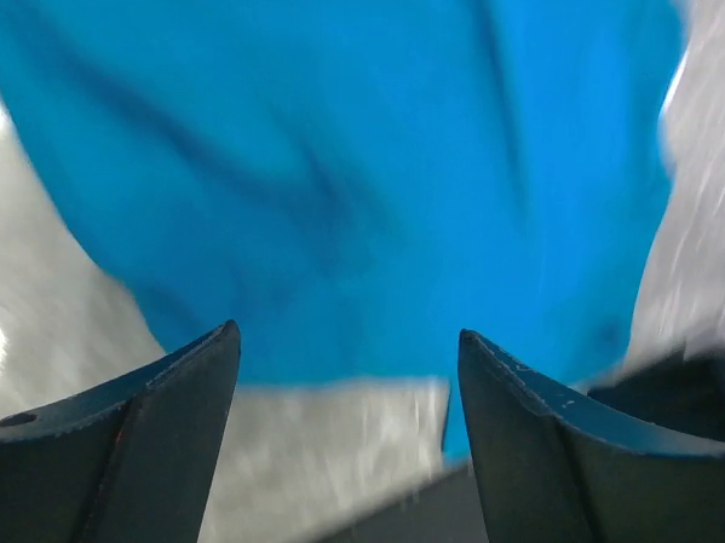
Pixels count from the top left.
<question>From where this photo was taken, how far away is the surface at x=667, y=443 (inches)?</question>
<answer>The camera is 2.5 in from the surface at x=667, y=443.</answer>
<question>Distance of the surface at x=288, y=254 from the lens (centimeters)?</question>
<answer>It's roughly 25.5 cm from the lens.</answer>
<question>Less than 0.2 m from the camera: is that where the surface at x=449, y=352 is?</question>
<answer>no</answer>
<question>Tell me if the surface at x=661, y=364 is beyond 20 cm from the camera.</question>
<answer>yes</answer>
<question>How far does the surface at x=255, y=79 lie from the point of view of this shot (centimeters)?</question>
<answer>About 23.0 cm.</answer>
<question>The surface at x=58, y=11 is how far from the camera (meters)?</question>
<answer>It's about 0.188 m away.</answer>
